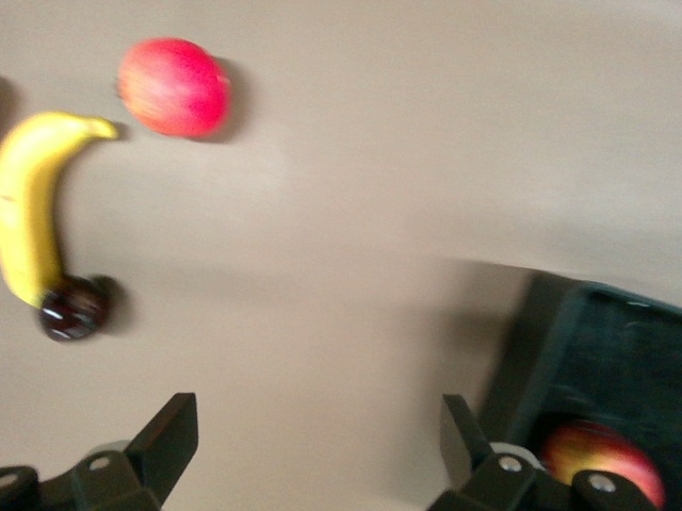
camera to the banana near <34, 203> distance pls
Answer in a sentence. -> The camera is 37.5 centimetres from the banana near <34, 203>.
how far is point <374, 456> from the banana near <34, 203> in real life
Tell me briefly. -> 39.9 centimetres or so.
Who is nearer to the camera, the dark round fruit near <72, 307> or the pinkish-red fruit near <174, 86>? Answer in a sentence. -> The pinkish-red fruit is nearer the lens.
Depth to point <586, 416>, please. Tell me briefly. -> Roughly 37.6 centimetres from the viewpoint.
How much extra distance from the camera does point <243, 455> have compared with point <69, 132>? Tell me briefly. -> Roughly 6.2 centimetres.
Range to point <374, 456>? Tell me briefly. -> 40.5 centimetres or so.
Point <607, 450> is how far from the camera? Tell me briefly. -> 32.2 centimetres.
